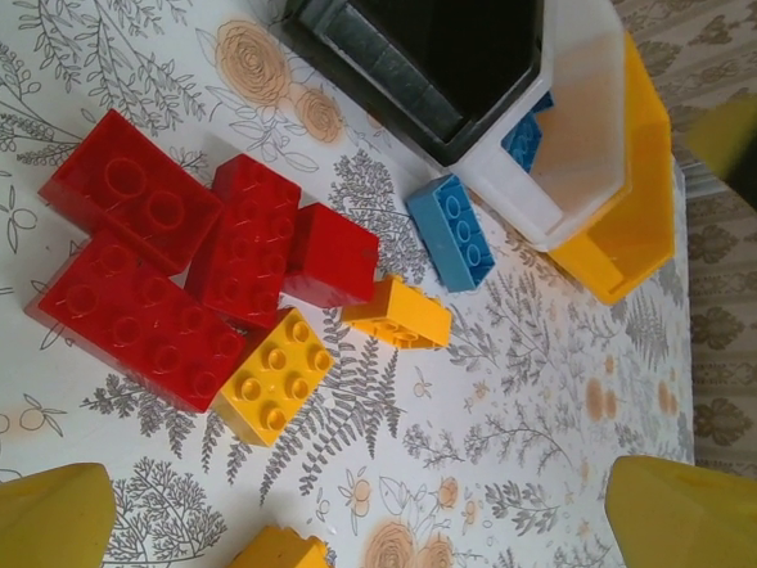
**In a selfie-style mirrored version of this photo, is the red lego at pixel x=118, y=183 on the left side?
[A] yes
[B] no**
B

**If I want to set a napkin beside the yellow lego at pixel x=287, y=363 on the side away from the red lego at pixel x=118, y=183, which side of the yellow lego at pixel x=287, y=363 is that in the image, right or left?
[A] left
[B] right**
B

